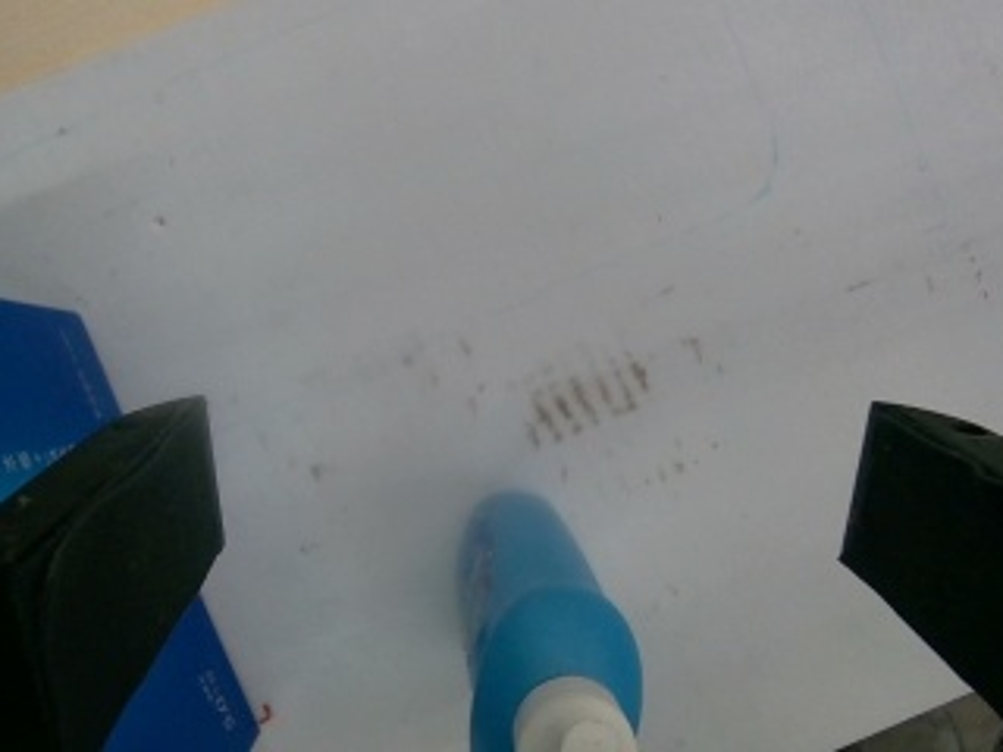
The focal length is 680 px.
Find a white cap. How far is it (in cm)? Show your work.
Location: (568, 715)
Endpoints: (518, 714), (622, 714)
Span in the image = 622 - 518 = 104 px
Physical span ≈ 2.8 cm
Depth = focal length * physical span / span in the image = 680 * 2.8 / 104 = 18.3 cm
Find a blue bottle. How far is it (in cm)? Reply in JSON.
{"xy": [550, 643], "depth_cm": 20.0}
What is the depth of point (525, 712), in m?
0.186
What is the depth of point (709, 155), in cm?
36.6
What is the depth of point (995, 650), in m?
0.071
